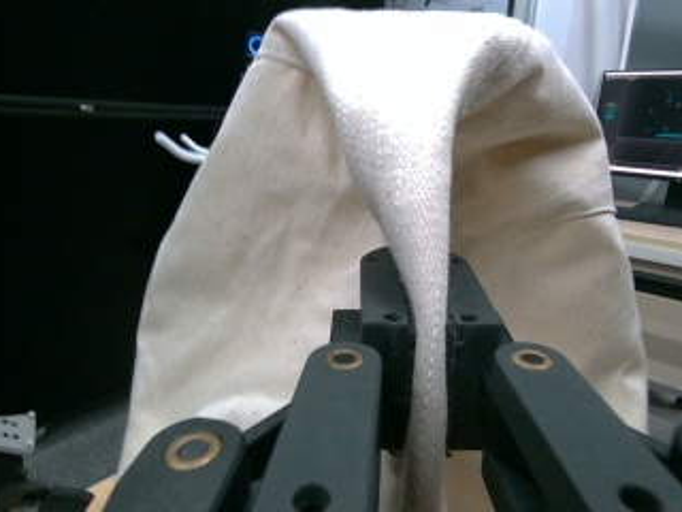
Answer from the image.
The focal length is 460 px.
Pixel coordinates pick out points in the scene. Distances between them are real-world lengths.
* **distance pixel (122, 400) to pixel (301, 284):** 163.9 cm
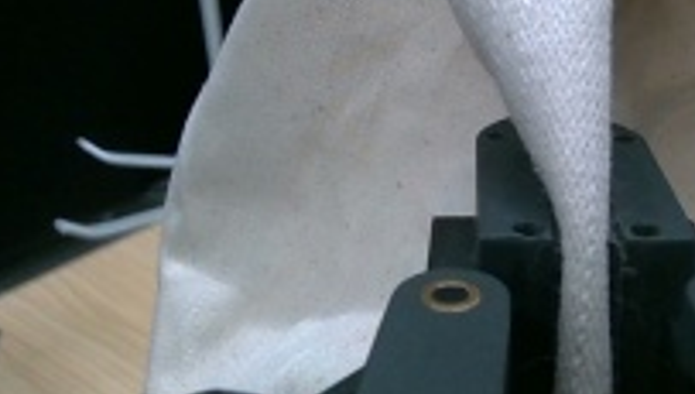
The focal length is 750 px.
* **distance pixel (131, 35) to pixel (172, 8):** 10.1 cm
